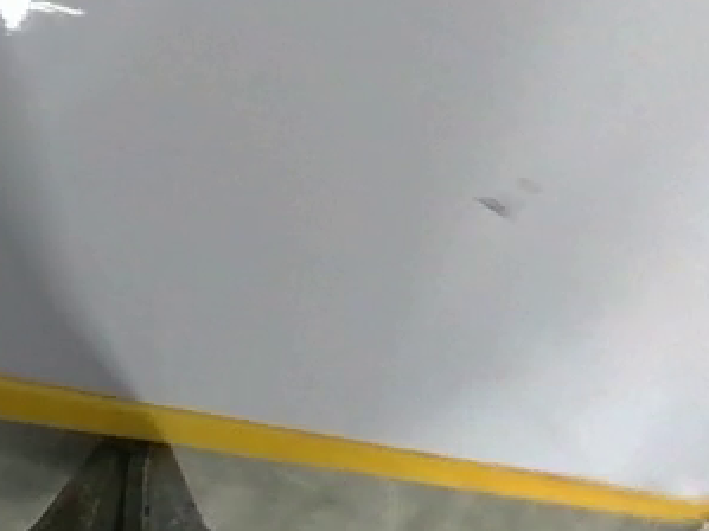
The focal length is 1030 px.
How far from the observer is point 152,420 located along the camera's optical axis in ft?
0.470

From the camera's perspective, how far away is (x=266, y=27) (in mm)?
113

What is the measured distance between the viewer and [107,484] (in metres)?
0.116

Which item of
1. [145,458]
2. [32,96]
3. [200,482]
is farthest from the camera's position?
[200,482]

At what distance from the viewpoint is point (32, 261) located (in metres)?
0.116

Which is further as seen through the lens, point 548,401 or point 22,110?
point 548,401

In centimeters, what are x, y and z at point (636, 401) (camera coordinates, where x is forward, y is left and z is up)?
(20.3, -5.2, -2.6)

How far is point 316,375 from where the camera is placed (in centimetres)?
15.4

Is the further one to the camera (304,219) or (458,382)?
(458,382)

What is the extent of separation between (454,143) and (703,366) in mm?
93

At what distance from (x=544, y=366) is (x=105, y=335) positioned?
0.082m

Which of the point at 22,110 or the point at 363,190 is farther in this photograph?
the point at 363,190

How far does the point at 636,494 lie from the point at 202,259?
138mm

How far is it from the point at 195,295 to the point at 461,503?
3.58 inches

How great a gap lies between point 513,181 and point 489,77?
19mm

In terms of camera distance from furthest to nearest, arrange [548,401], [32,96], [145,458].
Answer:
[548,401] → [145,458] → [32,96]

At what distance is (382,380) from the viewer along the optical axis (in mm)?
162

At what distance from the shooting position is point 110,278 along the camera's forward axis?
4.86 inches

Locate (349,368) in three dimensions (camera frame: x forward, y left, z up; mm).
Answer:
(156, 1, -16)

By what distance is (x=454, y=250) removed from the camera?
0.151 meters

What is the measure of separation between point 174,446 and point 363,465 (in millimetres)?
39

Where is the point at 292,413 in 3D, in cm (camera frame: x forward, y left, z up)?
(15.7, 1.0, -2.3)

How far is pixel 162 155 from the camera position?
0.116m
